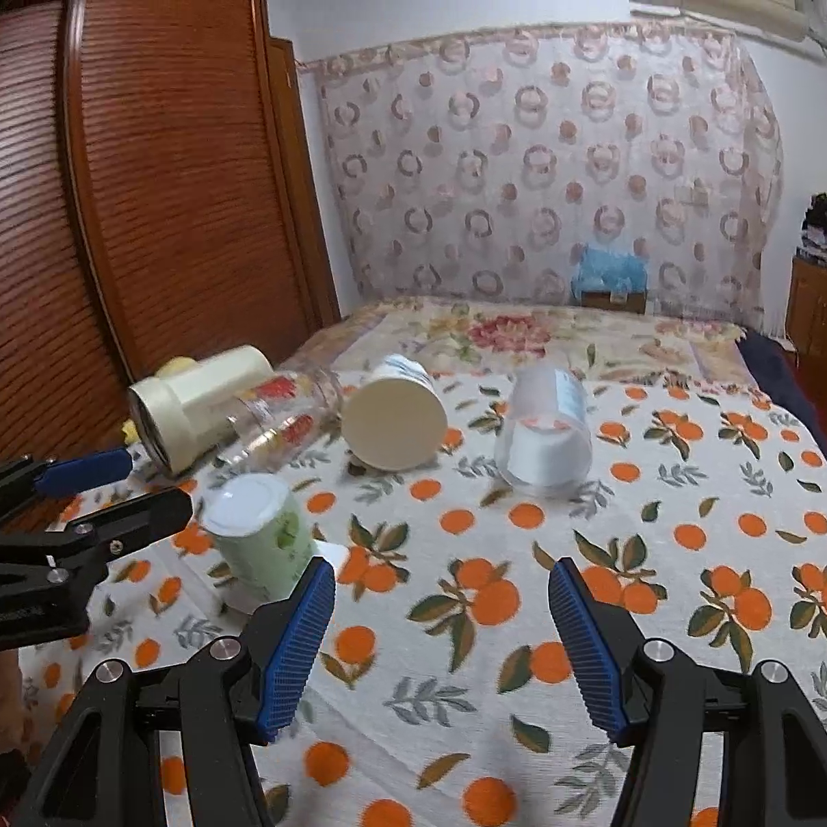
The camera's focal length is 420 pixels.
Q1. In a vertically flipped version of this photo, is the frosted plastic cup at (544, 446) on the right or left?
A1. right

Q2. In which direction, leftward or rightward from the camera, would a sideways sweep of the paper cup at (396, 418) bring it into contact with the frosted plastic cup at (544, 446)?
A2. rightward

